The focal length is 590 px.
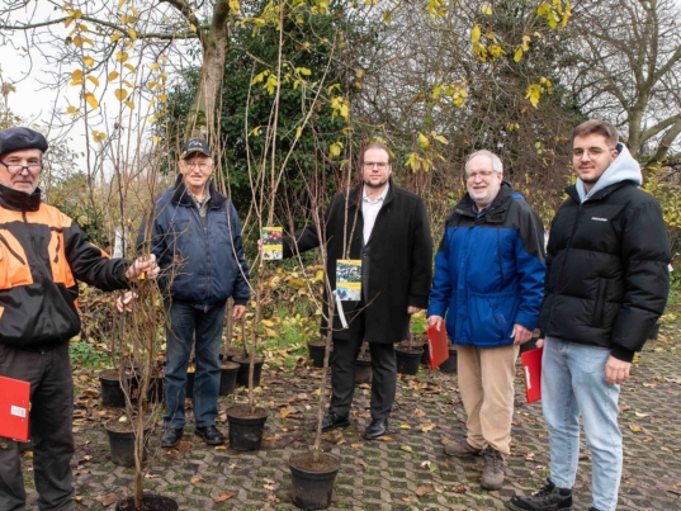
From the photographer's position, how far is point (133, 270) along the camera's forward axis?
266cm

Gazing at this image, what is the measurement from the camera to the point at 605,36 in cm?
1344

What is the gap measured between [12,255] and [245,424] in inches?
75.6

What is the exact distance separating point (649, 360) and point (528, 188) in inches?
104

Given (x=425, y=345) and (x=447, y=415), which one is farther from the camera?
(x=425, y=345)

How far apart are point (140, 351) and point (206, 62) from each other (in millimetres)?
4268

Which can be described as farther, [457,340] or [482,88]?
[482,88]

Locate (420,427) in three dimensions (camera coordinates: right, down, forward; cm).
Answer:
(60, 131, 458)

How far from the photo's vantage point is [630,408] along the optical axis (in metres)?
5.54

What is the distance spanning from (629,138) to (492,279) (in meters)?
13.6

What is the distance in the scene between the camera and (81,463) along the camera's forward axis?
11.7 ft

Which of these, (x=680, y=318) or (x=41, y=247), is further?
(x=680, y=318)

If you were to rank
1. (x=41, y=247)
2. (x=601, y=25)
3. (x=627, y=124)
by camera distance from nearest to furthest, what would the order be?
1. (x=41, y=247)
2. (x=601, y=25)
3. (x=627, y=124)

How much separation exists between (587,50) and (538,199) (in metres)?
7.41

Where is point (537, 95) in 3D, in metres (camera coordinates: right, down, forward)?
(1.79, -1.47, 5.60)

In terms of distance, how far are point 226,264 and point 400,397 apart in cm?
238

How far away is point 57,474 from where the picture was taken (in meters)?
2.67

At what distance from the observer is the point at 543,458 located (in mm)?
4144

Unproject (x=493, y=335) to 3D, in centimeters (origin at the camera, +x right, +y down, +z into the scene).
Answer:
(87, 46, 347)

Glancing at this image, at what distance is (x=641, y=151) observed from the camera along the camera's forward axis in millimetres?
16415

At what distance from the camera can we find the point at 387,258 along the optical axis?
3.99 meters

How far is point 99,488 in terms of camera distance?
3247mm

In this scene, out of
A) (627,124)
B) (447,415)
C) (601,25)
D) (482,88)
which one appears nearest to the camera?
(447,415)
